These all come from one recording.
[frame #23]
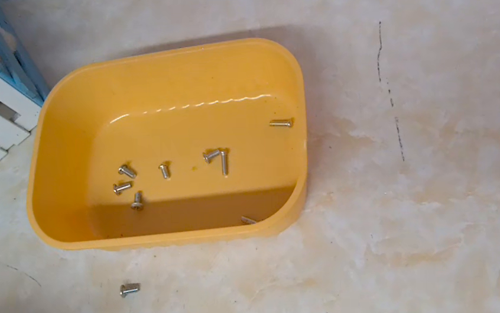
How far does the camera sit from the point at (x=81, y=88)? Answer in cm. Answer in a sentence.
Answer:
In this image, the depth of the point at (x=81, y=88) is roughly 41.8 cm.
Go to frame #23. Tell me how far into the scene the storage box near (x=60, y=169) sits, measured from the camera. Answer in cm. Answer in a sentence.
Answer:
The distance between the camera and the storage box near (x=60, y=169) comes out to 40.6 cm.
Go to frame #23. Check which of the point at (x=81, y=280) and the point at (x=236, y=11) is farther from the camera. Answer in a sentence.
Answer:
Seen from the camera, of the point at (x=81, y=280) and the point at (x=236, y=11) the further one is the point at (x=236, y=11).
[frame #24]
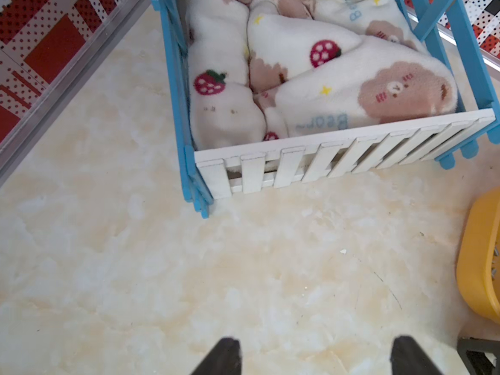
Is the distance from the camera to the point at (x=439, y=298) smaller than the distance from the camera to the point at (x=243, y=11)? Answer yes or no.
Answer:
yes
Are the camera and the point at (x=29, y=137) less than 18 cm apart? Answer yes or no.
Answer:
no
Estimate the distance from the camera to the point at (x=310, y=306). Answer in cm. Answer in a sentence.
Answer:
From the lens, the point at (x=310, y=306) is about 28.9 cm away.
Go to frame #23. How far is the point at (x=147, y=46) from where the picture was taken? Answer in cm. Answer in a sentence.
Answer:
From where the picture was taken, the point at (x=147, y=46) is about 49.5 cm away.
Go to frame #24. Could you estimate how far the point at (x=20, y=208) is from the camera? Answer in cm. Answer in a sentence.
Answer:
The camera depth at the point at (x=20, y=208) is 32.0 cm.
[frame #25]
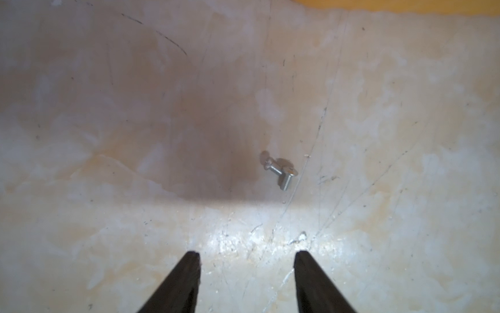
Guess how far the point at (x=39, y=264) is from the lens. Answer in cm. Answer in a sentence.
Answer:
The camera sees the point at (x=39, y=264) at a depth of 13.9 cm.
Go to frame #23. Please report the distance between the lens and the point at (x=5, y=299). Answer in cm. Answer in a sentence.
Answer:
Looking through the camera, the point at (x=5, y=299) is about 41.8 cm away.
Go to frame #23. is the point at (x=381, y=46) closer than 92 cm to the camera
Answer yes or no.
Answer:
yes
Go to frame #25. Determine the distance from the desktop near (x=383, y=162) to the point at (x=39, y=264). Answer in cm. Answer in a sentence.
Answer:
The Euclidean distance from the desktop near (x=383, y=162) to the point at (x=39, y=264) measures 26.2 cm.
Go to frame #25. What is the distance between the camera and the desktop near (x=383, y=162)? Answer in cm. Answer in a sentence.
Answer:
In camera coordinates, the desktop near (x=383, y=162) has a depth of 14.4 cm.
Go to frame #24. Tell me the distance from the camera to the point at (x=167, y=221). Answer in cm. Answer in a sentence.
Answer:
The point at (x=167, y=221) has a depth from the camera of 31.4 cm.
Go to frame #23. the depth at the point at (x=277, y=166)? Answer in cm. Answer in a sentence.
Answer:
As far as I can tell, the point at (x=277, y=166) is 38.7 cm from the camera.
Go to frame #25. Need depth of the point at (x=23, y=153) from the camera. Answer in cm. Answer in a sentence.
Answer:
The point at (x=23, y=153) appears at a camera distance of 12.9 cm.
